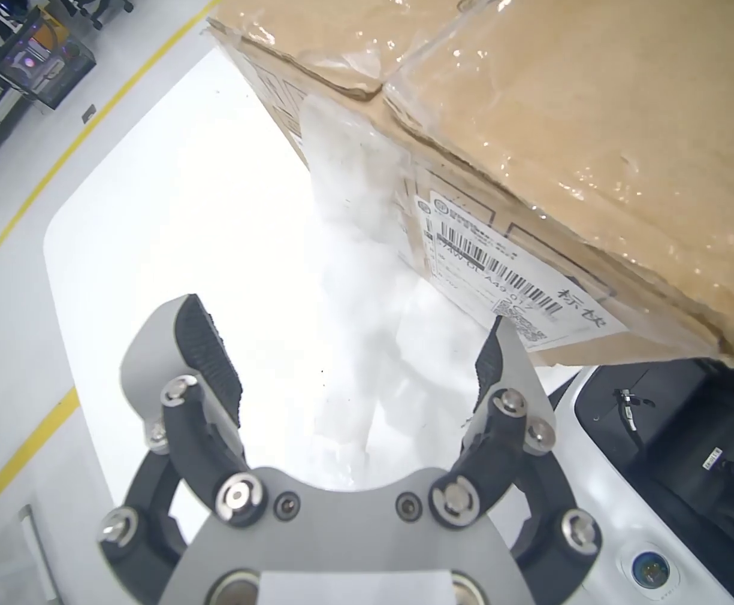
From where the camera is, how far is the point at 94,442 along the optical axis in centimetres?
29.0

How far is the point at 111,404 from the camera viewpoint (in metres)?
0.296

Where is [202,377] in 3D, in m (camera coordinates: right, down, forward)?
(-0.050, 0.023, 0.084)

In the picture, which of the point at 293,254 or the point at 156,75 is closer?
the point at 293,254

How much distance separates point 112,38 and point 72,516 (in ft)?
9.592

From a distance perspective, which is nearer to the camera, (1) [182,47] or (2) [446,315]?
(2) [446,315]

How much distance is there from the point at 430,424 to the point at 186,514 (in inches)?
9.66

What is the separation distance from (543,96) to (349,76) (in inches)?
2.50

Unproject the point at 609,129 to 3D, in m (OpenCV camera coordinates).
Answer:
(0.063, -0.045, 0.073)

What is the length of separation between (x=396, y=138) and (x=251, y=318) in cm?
23.2

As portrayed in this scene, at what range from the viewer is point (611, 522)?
38.4 cm

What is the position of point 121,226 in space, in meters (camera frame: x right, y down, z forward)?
(-0.326, -0.101, 0.352)

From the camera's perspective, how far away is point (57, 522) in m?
0.978

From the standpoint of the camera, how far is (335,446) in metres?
0.231

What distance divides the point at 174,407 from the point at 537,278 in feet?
0.388

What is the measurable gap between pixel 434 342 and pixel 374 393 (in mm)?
64

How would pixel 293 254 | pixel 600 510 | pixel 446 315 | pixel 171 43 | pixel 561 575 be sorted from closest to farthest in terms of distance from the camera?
pixel 561 575 < pixel 446 315 < pixel 293 254 < pixel 600 510 < pixel 171 43

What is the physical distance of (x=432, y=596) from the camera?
47 millimetres

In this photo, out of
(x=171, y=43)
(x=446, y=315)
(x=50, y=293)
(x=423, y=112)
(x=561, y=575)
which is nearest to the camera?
(x=561, y=575)

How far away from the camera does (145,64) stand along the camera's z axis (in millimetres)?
1525

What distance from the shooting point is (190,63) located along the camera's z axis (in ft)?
4.609

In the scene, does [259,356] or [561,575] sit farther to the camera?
[259,356]

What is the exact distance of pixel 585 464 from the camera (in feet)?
1.405
